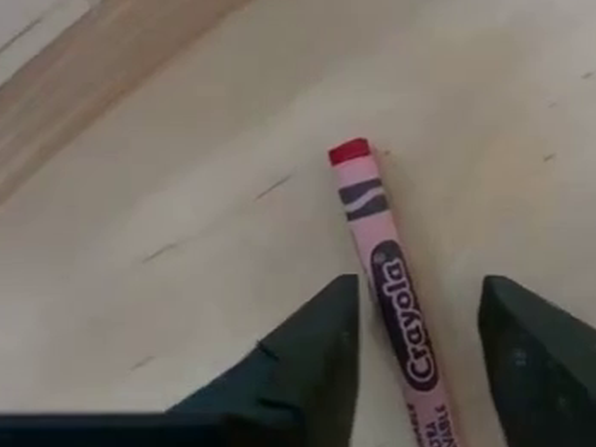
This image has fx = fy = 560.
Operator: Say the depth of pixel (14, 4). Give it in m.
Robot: 0.133 m.
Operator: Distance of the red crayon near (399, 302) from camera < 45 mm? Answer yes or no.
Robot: No.
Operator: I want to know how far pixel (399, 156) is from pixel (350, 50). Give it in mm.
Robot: 23 mm.
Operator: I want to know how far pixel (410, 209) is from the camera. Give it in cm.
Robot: 10.8 cm.
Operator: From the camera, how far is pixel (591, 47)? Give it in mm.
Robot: 93 mm.
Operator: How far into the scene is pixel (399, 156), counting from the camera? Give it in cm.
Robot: 10.7 cm.
